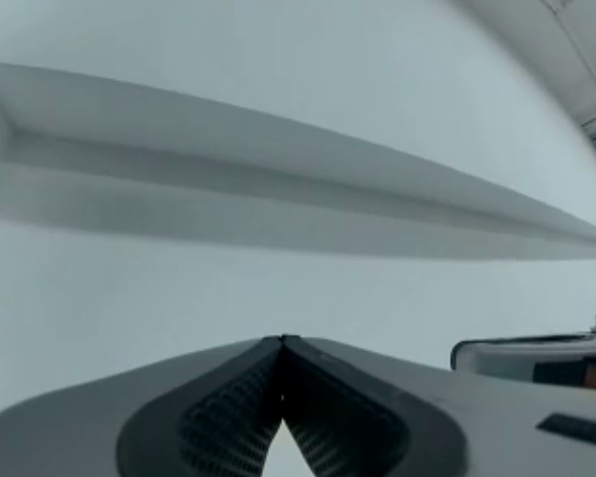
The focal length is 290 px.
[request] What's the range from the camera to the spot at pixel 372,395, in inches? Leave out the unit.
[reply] 2.8
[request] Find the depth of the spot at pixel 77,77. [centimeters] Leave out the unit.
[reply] 25.4
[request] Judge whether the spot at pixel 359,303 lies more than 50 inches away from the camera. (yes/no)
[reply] No
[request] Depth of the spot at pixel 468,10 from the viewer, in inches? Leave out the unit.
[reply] 56.1
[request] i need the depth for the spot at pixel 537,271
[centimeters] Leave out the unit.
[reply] 96.9
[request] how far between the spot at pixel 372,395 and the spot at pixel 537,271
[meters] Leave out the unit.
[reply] 1.279
